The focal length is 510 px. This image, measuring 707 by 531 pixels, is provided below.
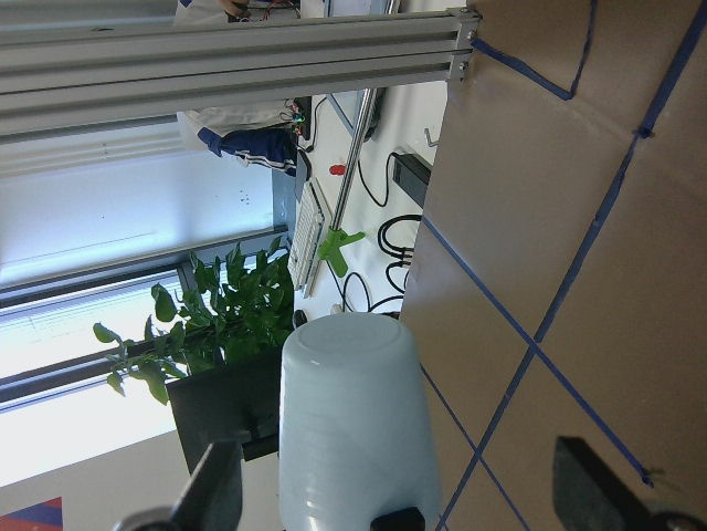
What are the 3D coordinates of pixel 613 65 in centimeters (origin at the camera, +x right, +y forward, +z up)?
(19.7, 39.2, 15.3)

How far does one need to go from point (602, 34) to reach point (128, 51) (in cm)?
36.4

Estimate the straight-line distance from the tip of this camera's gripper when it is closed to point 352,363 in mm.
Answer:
52

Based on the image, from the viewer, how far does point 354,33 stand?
457mm

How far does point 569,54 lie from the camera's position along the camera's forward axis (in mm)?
426

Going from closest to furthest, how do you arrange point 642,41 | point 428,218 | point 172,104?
point 642,41 < point 172,104 < point 428,218

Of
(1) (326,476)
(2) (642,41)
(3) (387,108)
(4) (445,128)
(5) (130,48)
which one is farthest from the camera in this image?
(3) (387,108)

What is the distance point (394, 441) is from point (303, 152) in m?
1.165

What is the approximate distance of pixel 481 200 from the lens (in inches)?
22.75

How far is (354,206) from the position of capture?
3.602ft

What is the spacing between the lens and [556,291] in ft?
1.656

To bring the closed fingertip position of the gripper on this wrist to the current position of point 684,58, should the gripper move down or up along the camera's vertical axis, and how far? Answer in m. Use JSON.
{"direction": "up", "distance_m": 0.197}

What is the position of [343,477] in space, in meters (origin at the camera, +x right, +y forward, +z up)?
(-0.005, 0.207, -0.085)

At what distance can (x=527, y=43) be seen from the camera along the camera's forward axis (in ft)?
1.518

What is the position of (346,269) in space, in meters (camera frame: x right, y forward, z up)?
(-0.021, 1.112, -0.008)

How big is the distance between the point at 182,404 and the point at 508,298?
70.9 cm

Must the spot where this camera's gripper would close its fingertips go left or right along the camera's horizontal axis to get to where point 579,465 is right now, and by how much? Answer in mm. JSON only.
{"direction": "right", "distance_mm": 44}

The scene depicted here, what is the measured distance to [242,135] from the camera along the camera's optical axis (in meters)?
1.529

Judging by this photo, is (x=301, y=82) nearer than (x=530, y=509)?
Yes

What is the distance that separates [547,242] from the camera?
0.500 metres

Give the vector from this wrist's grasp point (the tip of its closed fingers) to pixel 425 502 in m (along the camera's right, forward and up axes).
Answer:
(0.019, 0.062, -0.045)

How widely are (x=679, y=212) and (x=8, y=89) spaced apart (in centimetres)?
49.4

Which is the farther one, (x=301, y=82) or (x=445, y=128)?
(x=445, y=128)

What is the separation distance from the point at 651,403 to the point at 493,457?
0.969 ft

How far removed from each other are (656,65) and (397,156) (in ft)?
1.626

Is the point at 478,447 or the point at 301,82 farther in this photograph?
the point at 478,447

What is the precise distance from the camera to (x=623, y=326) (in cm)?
44.1
